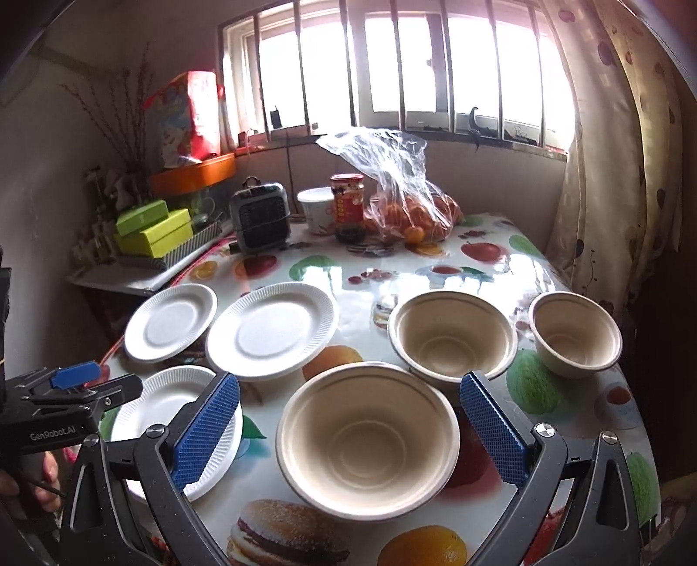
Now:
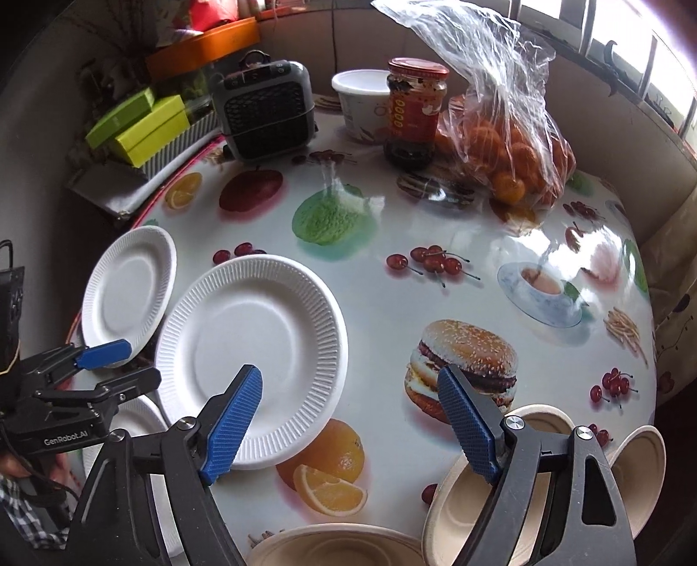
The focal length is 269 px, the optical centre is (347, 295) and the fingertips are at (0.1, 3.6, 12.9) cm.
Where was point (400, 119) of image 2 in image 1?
[341, 210]
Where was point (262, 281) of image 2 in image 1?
[282, 294]
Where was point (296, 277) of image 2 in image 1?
[306, 288]
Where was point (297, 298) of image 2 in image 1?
[308, 298]
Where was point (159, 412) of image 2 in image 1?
[213, 372]
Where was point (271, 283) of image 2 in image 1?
[289, 294]
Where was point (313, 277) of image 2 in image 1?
[317, 286]
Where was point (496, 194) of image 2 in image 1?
[406, 239]
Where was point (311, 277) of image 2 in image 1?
[315, 287]
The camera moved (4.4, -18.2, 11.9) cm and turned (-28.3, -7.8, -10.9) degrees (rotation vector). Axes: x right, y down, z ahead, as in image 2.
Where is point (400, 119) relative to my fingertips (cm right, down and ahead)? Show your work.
In image 1: (341, 210)
Lens distortion: too large to triangulate
Depth ≈ 24.5 cm
Right of the camera ≈ 5.8 cm
Down from the camera ≈ -19.4 cm
From the fingertips = (right, down, depth) - fingertips = (5.8, -19.4, 24.5) - (0.1, 3.6, 12.9) = (5.7, -23.0, 11.6) cm
Between the fingers? no
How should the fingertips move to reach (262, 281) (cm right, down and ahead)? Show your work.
In image 1: (282, 294)
Lens distortion: small
With the camera's turn undone = (282, 294) rotated by (28.3, 7.8, 10.9) degrees = (329, 140)
Parallax in y = 140 - 281 = -141 px
Pixels from centre = 140 - 295 = -155 px
Depth = (focal length · move down - pixels from centre · move ahead) / parallax = (269 · (-18.2) - (-155) · 11.9) / (-141) = (-4895.8 - (-1844.5)) / (-141) = -3051.3 / (-141) = 21.6 cm
Right of the camera ≈ -7.2 cm
Down from the camera ≈ -1.1 cm
From the fingertips = (right, down, depth) - fingertips = (-7.2, -1.1, 21.6) - (0.1, 3.6, 12.9) = (-7.3, -4.7, 8.7) cm
Between the fingers? no
